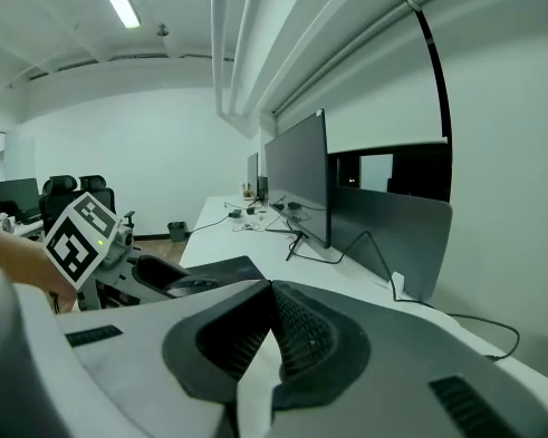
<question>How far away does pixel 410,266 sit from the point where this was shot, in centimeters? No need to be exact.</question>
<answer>Roughly 35 cm.</answer>
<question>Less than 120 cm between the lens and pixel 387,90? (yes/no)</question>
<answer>Yes</answer>
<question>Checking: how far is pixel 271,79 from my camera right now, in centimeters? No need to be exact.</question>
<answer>About 136 cm from the camera.</answer>
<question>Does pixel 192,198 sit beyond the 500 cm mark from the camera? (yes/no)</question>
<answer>No</answer>
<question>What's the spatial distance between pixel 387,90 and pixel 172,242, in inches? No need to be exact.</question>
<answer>125 in</answer>
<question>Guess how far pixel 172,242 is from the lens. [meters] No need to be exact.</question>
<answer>It's 2.60 m away.</answer>
